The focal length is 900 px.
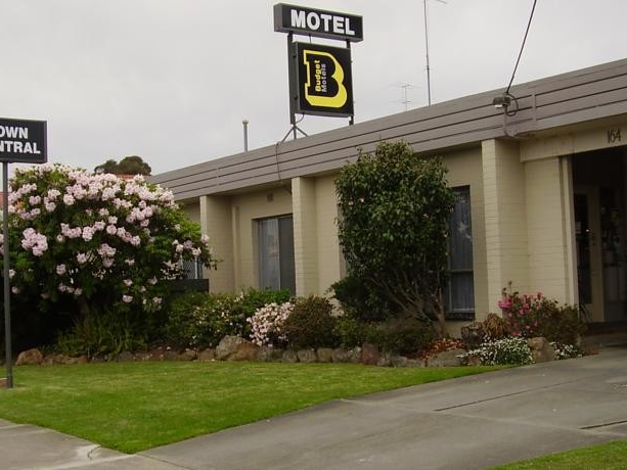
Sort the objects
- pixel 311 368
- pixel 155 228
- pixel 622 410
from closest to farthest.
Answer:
pixel 622 410
pixel 311 368
pixel 155 228

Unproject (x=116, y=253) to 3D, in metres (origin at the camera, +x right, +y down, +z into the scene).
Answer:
(-3.94, 0.38, 17.88)

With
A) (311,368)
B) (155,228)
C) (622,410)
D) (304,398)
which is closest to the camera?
(622,410)

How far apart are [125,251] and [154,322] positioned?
5.79 ft

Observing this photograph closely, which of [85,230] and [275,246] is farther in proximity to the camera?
[275,246]

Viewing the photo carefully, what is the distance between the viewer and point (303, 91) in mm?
19671

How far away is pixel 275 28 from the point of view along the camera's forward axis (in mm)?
20054

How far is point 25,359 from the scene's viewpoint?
724 inches

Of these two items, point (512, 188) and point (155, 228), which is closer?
point (512, 188)

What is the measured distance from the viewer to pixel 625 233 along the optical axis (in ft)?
54.7

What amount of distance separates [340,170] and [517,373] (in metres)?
7.05

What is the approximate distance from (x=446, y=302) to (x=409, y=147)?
114 inches

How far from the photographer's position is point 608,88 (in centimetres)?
1329

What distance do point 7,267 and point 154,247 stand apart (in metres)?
4.26

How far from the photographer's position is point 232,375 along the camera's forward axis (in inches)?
562

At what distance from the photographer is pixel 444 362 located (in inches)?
542

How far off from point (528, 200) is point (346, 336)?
384cm

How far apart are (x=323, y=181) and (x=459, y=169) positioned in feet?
13.2

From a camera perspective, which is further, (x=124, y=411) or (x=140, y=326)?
(x=140, y=326)

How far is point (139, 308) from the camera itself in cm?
1860

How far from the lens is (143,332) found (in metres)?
18.7

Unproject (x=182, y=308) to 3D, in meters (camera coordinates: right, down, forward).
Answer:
(-2.71, 1.52, 18.59)

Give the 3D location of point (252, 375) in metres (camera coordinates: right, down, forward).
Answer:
(-0.96, 2.21, 14.11)
